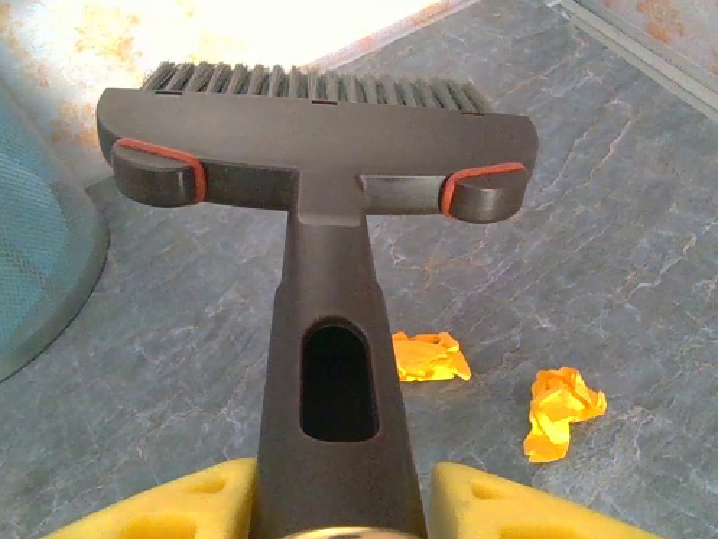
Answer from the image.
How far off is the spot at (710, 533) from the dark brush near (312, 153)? 0.226m
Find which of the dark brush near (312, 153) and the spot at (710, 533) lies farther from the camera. the spot at (710, 533)
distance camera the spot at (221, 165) 0.156m
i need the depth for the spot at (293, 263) 0.121m
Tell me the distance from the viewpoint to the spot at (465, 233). 0.367m
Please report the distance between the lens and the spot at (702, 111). 0.374m
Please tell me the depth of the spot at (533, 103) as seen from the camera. 0.425m
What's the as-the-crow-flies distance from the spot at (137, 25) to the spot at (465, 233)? 0.346m
